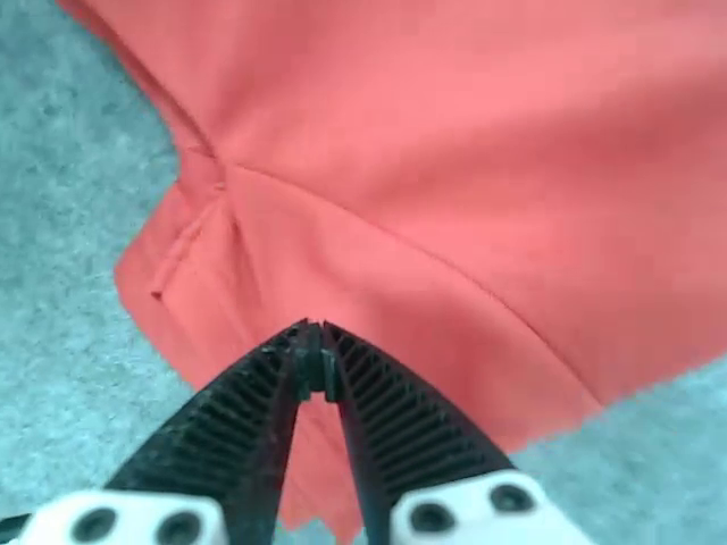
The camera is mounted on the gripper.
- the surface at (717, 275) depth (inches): 7
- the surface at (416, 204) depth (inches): 6
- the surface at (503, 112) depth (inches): 6
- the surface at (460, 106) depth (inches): 6
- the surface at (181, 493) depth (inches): 3
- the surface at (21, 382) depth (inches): 6
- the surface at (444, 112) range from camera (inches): 6
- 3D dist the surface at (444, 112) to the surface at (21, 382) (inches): 6
